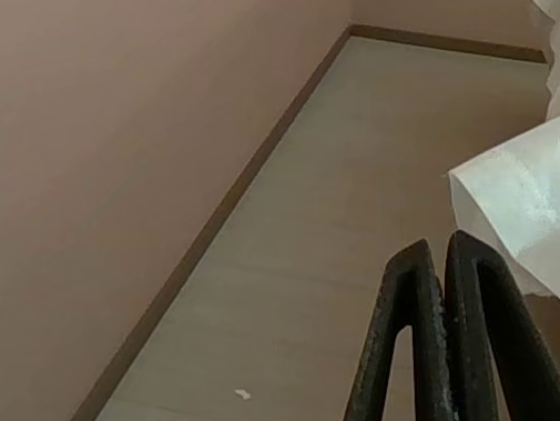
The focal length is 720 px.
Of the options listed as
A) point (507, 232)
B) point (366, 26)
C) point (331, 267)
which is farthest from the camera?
point (366, 26)

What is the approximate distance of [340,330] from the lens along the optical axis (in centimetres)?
131.3

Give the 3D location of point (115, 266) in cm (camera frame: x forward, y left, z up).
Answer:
(119.3, 25.7, -9.2)

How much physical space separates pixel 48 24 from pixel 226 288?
633 mm

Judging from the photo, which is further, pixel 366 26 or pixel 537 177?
pixel 366 26

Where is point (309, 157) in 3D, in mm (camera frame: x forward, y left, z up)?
(1838, -80, 129)

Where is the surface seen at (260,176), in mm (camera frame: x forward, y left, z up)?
(1757, 42, 78)

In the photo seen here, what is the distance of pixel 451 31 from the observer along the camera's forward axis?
8.226 ft

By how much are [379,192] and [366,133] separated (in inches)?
11.29

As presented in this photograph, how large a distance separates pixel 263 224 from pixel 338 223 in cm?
16.4

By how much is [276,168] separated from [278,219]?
0.686 ft

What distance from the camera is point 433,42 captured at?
2471mm

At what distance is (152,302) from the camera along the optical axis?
1.332m

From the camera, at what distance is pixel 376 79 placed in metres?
2.214

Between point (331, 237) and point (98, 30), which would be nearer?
point (98, 30)

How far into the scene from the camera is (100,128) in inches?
43.08

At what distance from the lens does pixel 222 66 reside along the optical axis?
4.907 feet

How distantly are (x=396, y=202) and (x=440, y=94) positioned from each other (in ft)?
1.977

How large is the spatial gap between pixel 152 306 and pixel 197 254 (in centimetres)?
19.5

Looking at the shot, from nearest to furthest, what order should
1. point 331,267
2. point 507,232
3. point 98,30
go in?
point 507,232, point 98,30, point 331,267

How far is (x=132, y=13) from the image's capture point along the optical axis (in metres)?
1.133

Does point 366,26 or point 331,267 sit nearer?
point 331,267

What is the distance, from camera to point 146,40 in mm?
1189
